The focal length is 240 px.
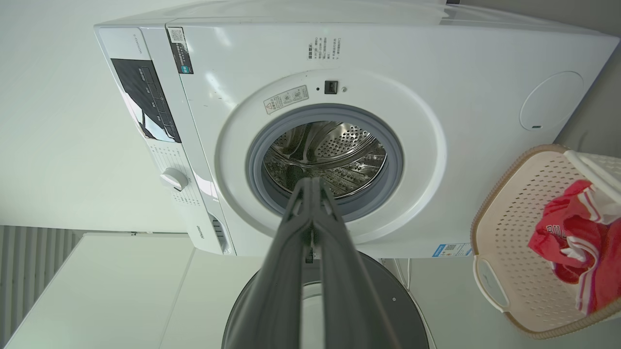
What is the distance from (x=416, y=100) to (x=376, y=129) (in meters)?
0.09

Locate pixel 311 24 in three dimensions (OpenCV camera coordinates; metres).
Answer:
(0.006, -0.204, 0.330)

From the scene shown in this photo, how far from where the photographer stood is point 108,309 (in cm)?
109.9

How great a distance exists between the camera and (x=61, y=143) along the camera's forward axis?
1.02 m

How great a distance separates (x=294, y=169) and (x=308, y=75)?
0.56 metres

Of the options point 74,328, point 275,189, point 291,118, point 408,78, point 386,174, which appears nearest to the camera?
point 408,78

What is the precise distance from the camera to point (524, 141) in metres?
0.45

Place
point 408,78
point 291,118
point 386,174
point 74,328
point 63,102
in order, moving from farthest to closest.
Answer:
1. point 74,328
2. point 63,102
3. point 386,174
4. point 291,118
5. point 408,78

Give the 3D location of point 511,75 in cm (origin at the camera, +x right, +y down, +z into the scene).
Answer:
(33.1, -15.5, 37.4)

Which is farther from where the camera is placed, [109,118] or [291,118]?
[109,118]

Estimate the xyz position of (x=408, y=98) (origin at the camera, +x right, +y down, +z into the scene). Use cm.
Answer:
(17.6, -12.8, 41.5)

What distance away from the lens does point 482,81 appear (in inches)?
14.98

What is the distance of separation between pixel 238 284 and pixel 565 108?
130.7cm

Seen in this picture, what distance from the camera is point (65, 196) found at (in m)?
1.23

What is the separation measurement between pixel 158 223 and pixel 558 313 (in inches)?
64.30

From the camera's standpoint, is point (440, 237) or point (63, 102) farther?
point (63, 102)

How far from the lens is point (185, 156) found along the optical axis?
48.3 cm

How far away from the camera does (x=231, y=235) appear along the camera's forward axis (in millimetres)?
644

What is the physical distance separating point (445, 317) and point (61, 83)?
66.92 inches

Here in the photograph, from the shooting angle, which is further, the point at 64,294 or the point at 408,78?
the point at 64,294

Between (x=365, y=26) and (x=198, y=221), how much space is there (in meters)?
0.57

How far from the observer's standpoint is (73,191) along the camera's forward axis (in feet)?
3.96

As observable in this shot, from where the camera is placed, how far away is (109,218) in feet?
4.42
